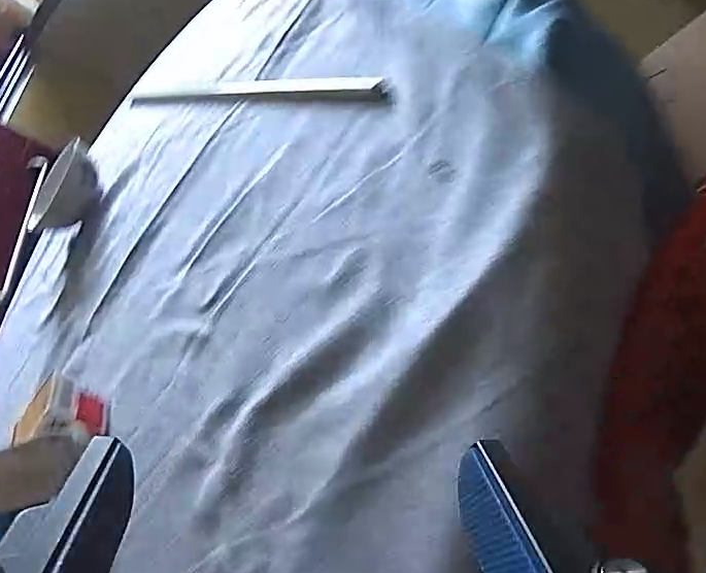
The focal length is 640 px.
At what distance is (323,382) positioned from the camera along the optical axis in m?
0.283

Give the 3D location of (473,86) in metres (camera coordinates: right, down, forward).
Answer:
(0.054, -0.087, 0.264)

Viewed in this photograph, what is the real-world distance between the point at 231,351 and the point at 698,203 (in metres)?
0.251

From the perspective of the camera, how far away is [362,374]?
0.264 metres

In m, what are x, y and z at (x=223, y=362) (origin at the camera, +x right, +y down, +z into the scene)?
(-0.073, 0.043, 0.350)

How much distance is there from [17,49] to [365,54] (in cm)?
146.0

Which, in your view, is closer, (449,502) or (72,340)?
(449,502)

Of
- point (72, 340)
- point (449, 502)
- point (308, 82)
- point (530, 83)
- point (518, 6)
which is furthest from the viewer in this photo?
point (72, 340)

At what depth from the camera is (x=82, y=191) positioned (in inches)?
26.08

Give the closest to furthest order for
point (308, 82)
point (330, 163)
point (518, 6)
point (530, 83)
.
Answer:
point (530, 83), point (518, 6), point (330, 163), point (308, 82)

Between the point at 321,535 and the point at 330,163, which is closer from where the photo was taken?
the point at 321,535

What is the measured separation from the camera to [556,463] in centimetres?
19.5

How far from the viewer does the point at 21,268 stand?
109.9cm

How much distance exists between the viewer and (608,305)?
0.693 ft

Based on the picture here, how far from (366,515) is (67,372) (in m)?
0.408

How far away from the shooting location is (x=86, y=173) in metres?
0.666

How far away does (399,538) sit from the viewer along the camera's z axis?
8.37 inches

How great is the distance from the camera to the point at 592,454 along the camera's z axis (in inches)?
7.97

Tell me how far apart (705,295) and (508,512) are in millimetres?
191

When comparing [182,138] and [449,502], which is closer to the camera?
[449,502]

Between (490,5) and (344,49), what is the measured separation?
12.7 cm

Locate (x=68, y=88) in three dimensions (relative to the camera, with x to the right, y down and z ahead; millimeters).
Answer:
(-752, -535, 1517)

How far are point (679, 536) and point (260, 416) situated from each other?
0.203 meters
